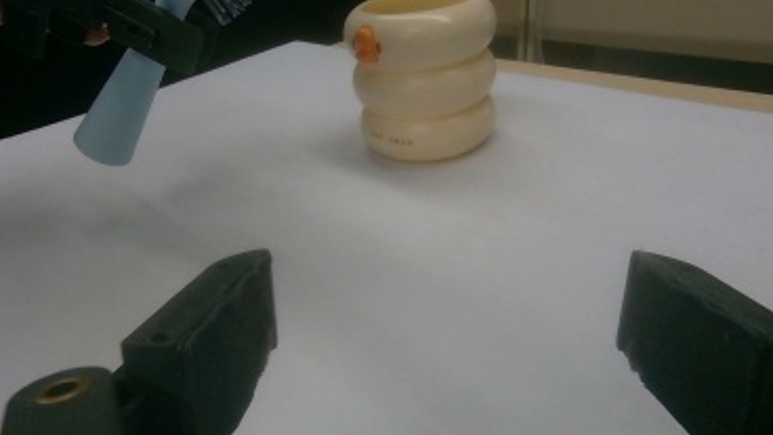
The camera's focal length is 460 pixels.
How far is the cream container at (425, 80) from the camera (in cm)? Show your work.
Real span ≈ 9.7 cm
Edges: (353, 76), (494, 76)
Apparent span = 494 − 353 = 141 px
Depth = focal length × real span / apparent span = 460 × 9.7 / 141 = 31.6 cm
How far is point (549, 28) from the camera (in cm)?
160.0
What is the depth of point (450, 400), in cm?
18.1
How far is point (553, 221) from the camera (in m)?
0.264
